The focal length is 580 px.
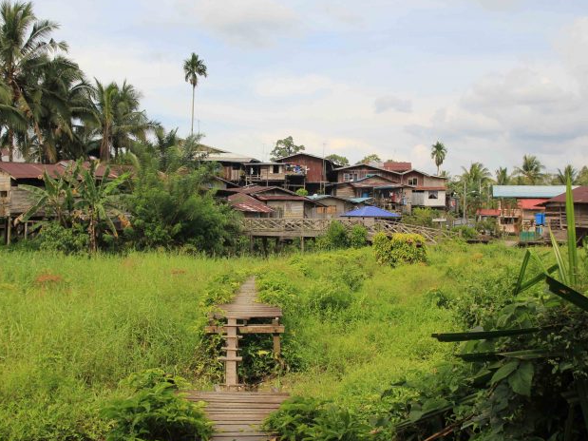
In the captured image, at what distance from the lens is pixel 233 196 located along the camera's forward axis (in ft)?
119

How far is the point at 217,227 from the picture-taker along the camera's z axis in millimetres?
27046

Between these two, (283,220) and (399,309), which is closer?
(399,309)

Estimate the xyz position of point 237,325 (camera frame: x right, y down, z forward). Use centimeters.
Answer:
(-90, 165, 904)

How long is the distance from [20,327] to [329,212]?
36.6 metres

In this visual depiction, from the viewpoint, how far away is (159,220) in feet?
82.9

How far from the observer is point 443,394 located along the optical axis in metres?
4.60

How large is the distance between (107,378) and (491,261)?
13867 mm

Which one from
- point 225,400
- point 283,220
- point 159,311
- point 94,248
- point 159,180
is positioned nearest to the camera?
point 225,400

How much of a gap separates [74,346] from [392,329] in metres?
5.35

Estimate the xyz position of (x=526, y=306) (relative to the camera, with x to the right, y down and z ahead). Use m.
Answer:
(1.44, 0.53, 3.63)

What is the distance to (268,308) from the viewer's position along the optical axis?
33.0 feet

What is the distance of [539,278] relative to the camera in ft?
11.2

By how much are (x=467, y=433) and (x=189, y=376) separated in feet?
16.7

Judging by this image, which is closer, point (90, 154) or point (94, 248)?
point (94, 248)

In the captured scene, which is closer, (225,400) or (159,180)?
(225,400)

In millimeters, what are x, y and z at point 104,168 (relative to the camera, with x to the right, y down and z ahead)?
(-10548, -2873, 31637)

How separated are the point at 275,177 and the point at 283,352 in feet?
133

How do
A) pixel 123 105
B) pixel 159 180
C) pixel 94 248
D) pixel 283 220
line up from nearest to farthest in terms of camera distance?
pixel 94 248, pixel 159 180, pixel 283 220, pixel 123 105

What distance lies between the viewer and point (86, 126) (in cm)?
3583

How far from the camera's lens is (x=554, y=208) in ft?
115

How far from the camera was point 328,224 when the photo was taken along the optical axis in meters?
30.8

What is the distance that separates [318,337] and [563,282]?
6.74m
